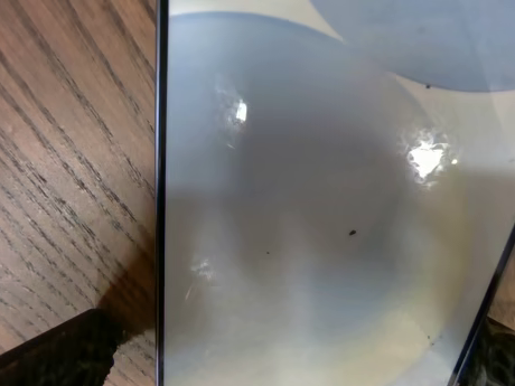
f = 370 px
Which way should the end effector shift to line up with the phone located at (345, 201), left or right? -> Right.
